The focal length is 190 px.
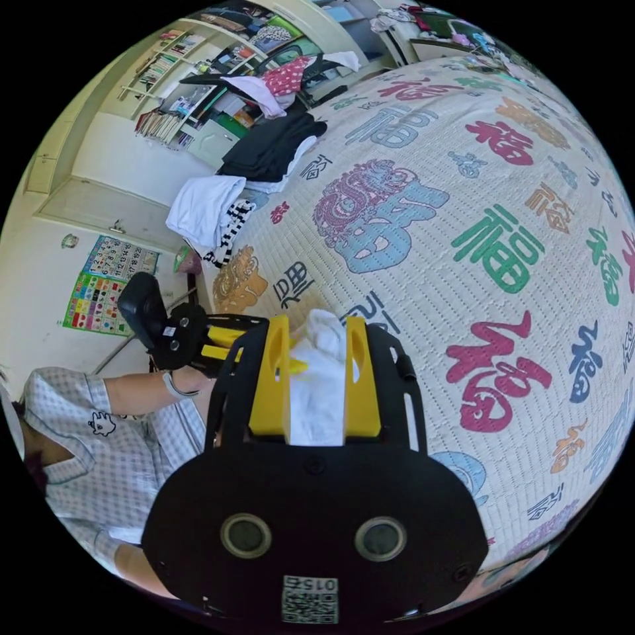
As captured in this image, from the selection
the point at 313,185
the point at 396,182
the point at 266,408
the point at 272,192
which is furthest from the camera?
the point at 272,192

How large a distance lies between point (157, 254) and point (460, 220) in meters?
2.07

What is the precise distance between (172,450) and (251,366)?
1.539 feet

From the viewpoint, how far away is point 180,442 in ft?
1.00

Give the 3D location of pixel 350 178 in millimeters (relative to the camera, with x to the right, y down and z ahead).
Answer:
(46, -209, 221)

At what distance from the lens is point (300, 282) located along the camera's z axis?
247 millimetres

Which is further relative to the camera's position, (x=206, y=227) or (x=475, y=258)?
(x=206, y=227)

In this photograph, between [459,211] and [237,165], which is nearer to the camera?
[459,211]

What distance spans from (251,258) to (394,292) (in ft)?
0.85

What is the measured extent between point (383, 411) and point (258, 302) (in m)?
0.26

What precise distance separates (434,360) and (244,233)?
39.8 cm

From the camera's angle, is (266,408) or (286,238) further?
(286,238)

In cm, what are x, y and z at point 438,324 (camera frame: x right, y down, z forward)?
(11.0, 0.1, 15.1)

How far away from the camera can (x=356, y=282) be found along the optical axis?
0.663 feet

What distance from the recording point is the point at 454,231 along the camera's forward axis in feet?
0.48

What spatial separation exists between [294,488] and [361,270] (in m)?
0.20

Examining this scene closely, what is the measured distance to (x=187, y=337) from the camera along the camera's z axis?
0.15 m

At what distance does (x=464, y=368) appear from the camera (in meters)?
0.13

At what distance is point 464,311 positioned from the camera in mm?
139

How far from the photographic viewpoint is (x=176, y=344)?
5.91 inches

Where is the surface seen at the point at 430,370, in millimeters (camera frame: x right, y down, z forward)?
(102, 44, 150)

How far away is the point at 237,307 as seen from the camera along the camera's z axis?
0.32m

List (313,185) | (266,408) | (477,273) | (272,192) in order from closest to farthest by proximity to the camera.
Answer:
(266,408), (477,273), (313,185), (272,192)
